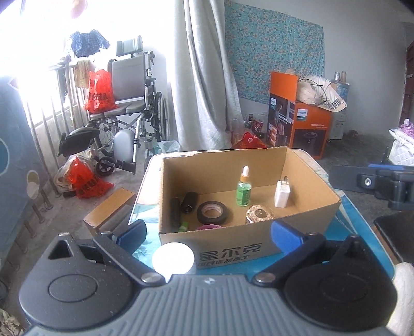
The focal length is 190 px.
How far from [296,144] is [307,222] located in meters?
1.374

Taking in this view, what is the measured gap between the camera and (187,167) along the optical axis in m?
0.452

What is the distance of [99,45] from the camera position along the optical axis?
3.493 ft

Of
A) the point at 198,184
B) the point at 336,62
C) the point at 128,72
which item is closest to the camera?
the point at 198,184

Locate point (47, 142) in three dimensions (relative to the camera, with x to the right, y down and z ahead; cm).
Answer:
(-129.3, -26.9, 113.1)

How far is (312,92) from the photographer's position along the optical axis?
1243 mm

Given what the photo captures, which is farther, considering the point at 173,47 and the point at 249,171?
the point at 173,47

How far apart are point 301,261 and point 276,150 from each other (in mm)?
433

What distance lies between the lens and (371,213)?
1.010 meters

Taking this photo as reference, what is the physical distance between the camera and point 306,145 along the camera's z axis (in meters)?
1.519

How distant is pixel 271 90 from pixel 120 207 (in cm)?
157.1

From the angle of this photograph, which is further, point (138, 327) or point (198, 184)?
point (198, 184)

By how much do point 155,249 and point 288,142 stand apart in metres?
1.467

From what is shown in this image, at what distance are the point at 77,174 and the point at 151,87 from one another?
92.9 centimetres

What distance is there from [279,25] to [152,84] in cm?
151.1

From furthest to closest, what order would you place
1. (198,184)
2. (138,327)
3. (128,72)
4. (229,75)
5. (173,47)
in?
(128,72)
(229,75)
(173,47)
(198,184)
(138,327)

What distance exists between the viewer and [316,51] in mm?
1669

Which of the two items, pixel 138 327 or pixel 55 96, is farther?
pixel 55 96

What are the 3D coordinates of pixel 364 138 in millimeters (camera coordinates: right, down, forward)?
(2300, -550, 2129)

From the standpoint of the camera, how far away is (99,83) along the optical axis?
1112mm

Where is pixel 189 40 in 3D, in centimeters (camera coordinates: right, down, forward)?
(-13.0, -89.7, 105.3)

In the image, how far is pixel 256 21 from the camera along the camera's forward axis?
4.938 feet

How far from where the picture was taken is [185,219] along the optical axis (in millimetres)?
426
